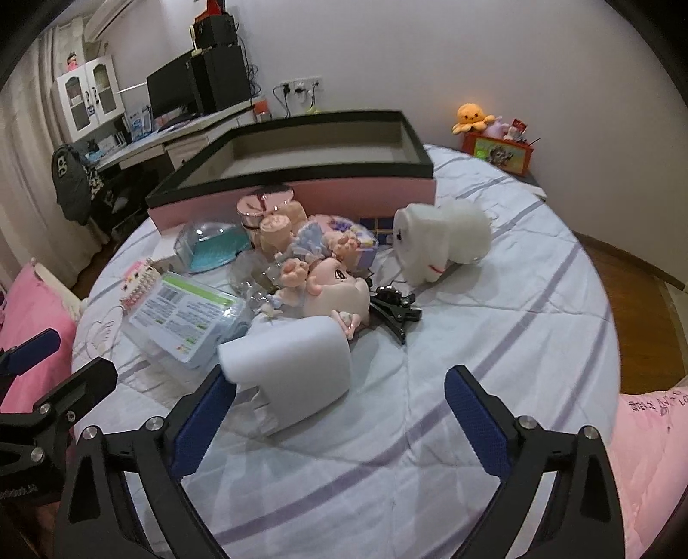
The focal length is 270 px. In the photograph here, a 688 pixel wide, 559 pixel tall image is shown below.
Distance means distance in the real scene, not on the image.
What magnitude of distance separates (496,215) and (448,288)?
0.395 feet

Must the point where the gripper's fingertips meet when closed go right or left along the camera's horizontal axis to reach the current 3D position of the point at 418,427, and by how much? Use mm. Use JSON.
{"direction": "right", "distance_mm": 37}

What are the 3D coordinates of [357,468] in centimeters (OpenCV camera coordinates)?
(0.9, 8.0, 10.3)

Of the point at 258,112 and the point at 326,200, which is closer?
the point at 326,200

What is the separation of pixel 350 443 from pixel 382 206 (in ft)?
0.560

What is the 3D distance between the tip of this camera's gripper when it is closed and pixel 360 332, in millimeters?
30

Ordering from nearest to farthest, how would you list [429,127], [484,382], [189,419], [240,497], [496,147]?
[189,419] → [240,497] → [484,382] → [496,147] → [429,127]

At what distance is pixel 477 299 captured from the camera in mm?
157

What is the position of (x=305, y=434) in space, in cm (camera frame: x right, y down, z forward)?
(-1.6, 6.8, 11.7)

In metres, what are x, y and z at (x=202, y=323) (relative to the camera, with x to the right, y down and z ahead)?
(-0.074, 0.015, 0.130)

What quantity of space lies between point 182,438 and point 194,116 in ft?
5.287

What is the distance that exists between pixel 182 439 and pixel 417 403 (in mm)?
106

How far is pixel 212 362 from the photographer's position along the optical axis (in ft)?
0.404

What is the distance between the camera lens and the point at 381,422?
117 mm

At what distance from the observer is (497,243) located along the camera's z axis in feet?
0.629

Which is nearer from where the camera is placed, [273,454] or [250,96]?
[273,454]

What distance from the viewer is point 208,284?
0.636ft

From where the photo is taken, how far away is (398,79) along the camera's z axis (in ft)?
3.107

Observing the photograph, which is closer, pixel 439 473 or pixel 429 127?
pixel 439 473

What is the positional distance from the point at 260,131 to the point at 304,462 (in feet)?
1.432

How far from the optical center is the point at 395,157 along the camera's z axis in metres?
0.316

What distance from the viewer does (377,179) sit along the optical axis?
18.5 centimetres

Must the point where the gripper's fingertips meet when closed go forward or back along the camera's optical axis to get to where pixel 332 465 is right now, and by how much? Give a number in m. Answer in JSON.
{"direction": "back", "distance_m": 0.024}

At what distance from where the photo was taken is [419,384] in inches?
5.02

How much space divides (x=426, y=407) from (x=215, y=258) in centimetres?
19.6

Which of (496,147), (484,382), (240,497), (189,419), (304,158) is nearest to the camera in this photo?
(189,419)

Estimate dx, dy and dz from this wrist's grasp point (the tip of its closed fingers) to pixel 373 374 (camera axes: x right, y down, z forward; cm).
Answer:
(1.7, 0.5, 0.6)
